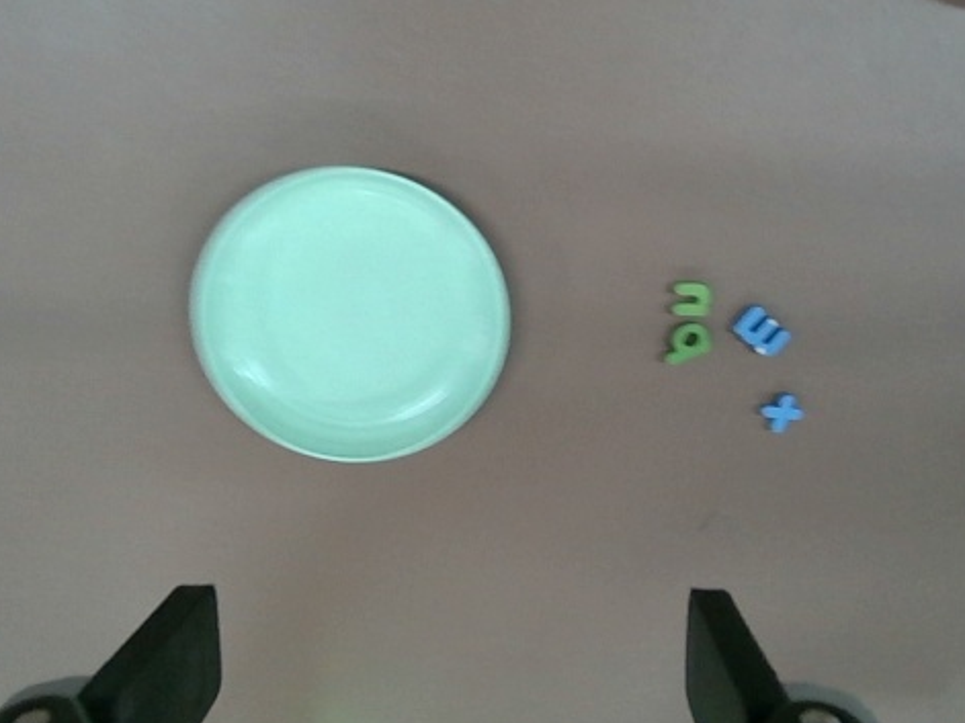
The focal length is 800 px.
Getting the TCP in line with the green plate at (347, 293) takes 0.094 metres to the left and 0.055 metres up.
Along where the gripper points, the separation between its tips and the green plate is 0.374 metres.
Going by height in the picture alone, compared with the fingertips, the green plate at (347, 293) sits higher.
